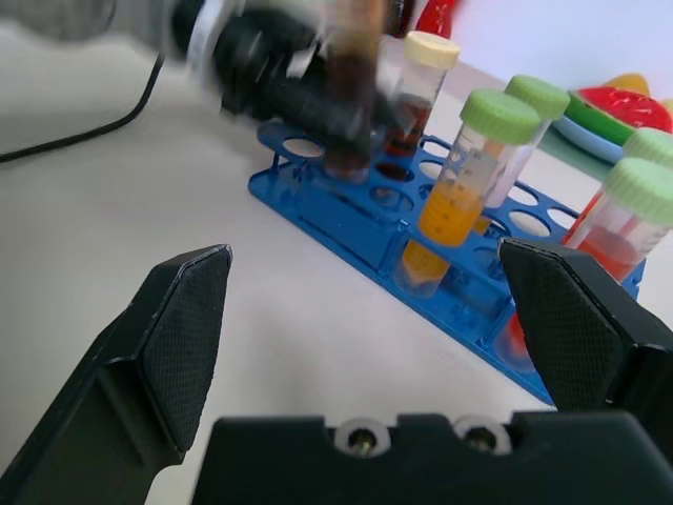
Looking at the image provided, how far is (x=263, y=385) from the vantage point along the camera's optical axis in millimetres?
181

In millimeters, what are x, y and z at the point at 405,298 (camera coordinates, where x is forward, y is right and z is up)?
(240, 43, -27)

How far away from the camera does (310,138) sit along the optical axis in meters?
0.218

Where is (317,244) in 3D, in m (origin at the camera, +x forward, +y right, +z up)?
(0.266, -0.009, 0.005)

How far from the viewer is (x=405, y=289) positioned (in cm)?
24.1

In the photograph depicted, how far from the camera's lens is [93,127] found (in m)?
0.298

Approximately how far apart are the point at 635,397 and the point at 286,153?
0.743ft

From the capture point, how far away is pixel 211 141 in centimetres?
32.4

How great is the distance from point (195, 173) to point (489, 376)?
0.751 feet

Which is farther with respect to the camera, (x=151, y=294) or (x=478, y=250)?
(x=478, y=250)

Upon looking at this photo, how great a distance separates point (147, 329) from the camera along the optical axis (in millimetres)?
64

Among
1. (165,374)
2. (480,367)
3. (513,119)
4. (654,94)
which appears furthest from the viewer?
(654,94)

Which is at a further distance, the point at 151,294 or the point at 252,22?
the point at 252,22

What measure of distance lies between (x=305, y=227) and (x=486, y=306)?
12.0 centimetres

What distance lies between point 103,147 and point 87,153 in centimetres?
1.2

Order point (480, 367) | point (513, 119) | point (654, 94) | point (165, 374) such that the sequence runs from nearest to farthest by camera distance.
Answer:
point (165, 374) < point (513, 119) < point (480, 367) < point (654, 94)

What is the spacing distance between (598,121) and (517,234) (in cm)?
31.5

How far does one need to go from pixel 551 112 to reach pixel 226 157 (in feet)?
0.721

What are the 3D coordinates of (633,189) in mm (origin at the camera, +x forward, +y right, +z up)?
(159, 117, 24)

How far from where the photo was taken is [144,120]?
32.2 centimetres

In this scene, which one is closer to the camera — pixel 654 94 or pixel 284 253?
pixel 284 253

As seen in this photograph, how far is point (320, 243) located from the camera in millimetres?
268

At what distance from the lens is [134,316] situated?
0.067 metres
